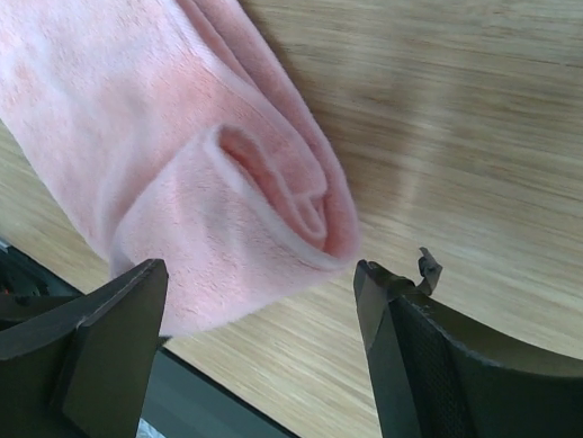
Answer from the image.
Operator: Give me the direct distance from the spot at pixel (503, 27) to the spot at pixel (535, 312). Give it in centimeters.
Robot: 10.2 centimeters
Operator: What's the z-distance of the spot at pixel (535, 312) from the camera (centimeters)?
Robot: 16.9 centimeters
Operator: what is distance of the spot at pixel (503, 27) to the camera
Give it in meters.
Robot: 0.139 meters
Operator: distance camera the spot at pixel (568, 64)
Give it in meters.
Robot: 0.134 meters
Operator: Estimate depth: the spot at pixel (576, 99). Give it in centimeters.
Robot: 13.6 centimeters
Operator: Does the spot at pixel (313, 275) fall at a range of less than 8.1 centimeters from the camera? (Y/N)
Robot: N
